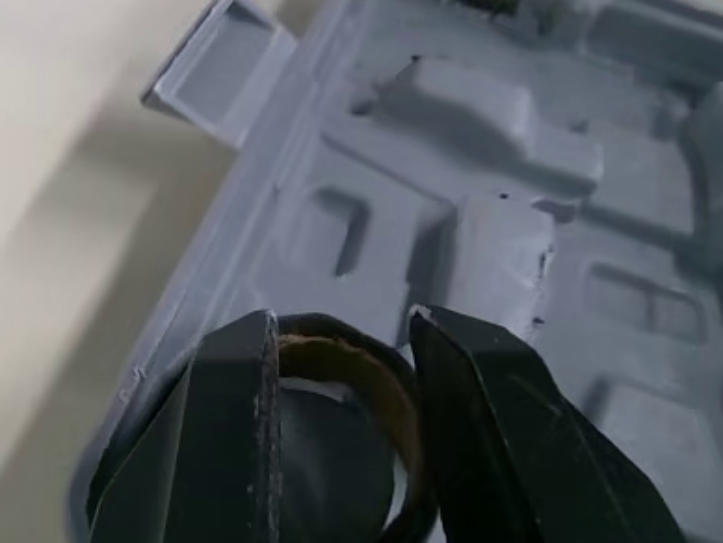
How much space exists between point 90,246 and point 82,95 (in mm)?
42

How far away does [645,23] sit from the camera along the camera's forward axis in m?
0.212

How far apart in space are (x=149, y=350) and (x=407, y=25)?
128 millimetres

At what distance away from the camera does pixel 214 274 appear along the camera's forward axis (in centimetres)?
11.6

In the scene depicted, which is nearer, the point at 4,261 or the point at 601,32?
the point at 4,261

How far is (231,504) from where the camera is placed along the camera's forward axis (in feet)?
0.197

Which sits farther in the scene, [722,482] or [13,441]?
[722,482]

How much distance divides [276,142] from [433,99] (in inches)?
1.71

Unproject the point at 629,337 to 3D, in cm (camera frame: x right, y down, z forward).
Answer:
(4.9, 1.2, 14.1)

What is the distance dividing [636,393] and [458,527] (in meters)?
0.064

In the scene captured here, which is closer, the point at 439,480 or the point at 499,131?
the point at 439,480

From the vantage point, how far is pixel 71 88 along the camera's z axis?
151mm

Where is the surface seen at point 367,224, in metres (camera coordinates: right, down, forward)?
(0.001, -0.009, 0.140)

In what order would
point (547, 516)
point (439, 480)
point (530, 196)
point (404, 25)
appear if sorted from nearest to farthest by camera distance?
1. point (547, 516)
2. point (439, 480)
3. point (530, 196)
4. point (404, 25)

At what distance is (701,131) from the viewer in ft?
0.615

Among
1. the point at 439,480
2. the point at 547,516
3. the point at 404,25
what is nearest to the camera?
the point at 547,516

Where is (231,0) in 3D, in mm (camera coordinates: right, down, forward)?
(-28, -57, 152)

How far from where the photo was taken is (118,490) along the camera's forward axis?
2.52 inches

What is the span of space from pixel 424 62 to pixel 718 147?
73mm

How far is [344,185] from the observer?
14.4cm

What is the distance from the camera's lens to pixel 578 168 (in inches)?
6.48

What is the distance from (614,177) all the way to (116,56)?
116mm

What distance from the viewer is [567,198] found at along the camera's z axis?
16.2 cm
